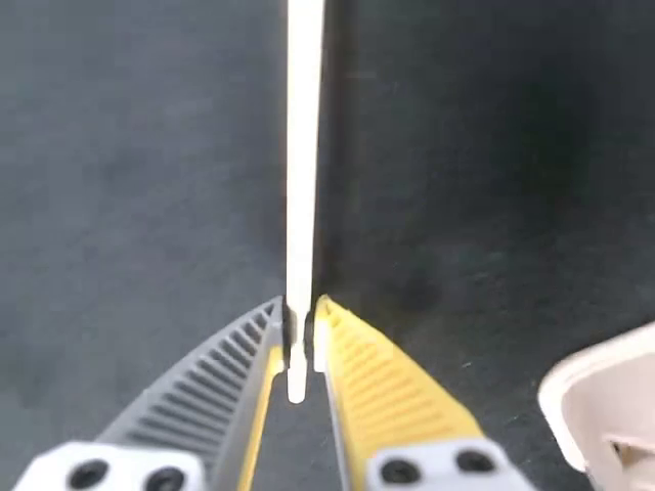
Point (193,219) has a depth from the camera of 11.0 centimetres.
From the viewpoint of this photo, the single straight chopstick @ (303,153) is 10.2 centimetres away.
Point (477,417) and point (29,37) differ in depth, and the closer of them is point (29,37).
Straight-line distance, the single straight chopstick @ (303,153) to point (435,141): 2.9 centimetres.
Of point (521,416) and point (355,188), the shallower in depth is point (355,188).
